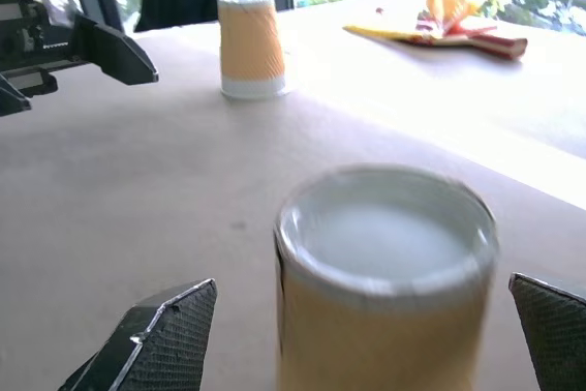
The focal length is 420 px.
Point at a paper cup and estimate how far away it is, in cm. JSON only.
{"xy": [387, 250], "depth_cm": 10.1}
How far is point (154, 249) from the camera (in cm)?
23.0
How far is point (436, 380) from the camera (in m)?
0.108
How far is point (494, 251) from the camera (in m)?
0.088
